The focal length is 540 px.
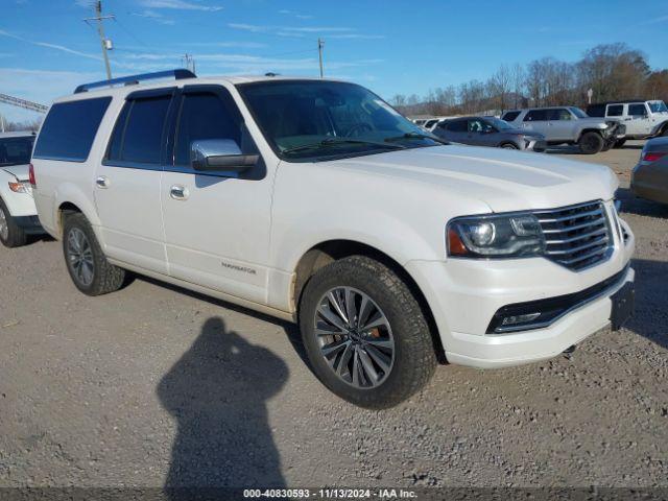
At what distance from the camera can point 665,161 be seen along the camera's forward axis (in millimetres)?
7352

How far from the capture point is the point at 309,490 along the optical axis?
2525 millimetres

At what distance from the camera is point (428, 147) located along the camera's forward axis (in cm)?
381

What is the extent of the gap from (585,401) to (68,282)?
5.34m

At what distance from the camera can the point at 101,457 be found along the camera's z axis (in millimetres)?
2846

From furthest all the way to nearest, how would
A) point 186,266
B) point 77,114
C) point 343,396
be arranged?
point 77,114, point 186,266, point 343,396

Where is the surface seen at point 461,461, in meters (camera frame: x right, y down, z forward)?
(0.64, 1.06, 2.68)

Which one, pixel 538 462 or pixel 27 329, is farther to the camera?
pixel 27 329

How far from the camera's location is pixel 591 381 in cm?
332

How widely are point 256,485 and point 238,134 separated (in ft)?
7.17

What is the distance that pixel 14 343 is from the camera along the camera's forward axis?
4387mm

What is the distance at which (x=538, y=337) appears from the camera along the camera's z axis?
8.50ft

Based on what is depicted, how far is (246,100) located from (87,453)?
7.72 ft

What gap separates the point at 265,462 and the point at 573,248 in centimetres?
190

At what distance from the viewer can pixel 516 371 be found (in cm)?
353

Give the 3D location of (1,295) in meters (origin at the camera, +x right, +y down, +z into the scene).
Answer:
(-3.57, 0.49, 5.75)

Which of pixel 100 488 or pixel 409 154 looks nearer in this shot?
pixel 100 488

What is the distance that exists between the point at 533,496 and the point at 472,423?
0.62 meters

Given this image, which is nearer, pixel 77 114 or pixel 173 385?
pixel 173 385

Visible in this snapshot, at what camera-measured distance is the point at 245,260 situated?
11.6 ft

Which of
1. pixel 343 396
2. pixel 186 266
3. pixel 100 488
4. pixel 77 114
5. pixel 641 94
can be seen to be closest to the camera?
pixel 100 488

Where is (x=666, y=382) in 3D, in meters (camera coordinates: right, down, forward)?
(2.02, 0.80, 3.26)

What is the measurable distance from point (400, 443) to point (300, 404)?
0.68 metres
